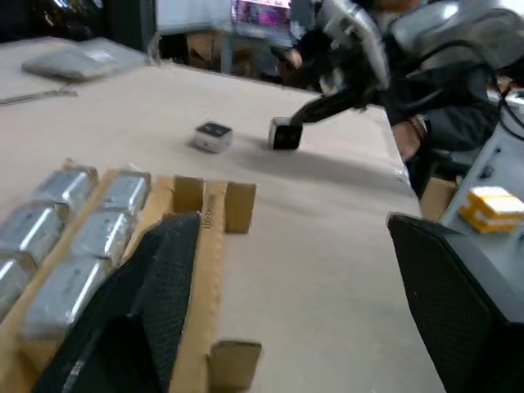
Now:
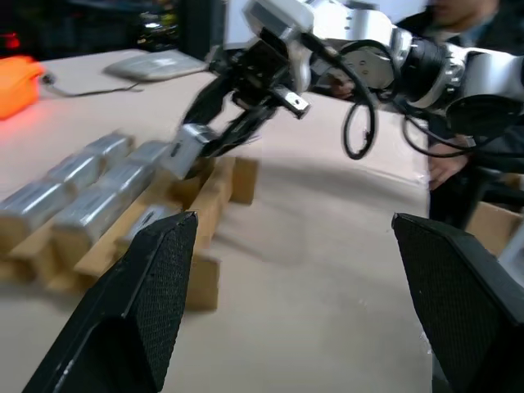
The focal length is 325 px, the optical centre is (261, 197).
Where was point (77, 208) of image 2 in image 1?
[52, 296]
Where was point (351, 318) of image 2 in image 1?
[397, 363]
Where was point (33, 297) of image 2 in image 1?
out of view
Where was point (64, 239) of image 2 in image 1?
[38, 346]
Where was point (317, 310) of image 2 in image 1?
[361, 363]
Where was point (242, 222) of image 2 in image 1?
[246, 259]
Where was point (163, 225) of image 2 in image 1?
on the gripper
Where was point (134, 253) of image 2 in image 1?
on the gripper
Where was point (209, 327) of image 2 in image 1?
out of view
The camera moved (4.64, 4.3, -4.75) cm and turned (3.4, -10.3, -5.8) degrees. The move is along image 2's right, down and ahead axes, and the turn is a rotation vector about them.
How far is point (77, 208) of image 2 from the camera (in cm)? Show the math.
In image 1: (52, 296)
Lens distortion: small
Corrected for the turn = (52, 296) rotated by (-3.4, 10.3, 5.8) degrees = (115, 290)
Parallax in y = 290 - 208 = 82 px
Pixels from centre = 290 - 197 = 93 px
Depth = (focal length · move down - pixels from centre · move ahead) / parallax = (325 · 4.3 - 93 · (-4.75)) / 82 = (1397.5 - (-441.75)) / 82 = 1839.25 / 82 = 22.4 cm
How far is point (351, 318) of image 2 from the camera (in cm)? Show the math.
In image 1: (397, 363)
Lens distortion: small
Corrected for the turn = (397, 363) rotated by (-3.4, 10.3, 5.8) degrees = (457, 424)
Parallax in x = 457 - 351 = 106 px
Pixels from centre = 457 - 261 = 196 px
Depth = (focal length · move right - pixels from centre · move ahead) / parallax = (325 · 4.64 - 196 · (-4.75)) / 106 = (1508 - (-931)) / 106 = 2439 / 106 = 23.0 cm
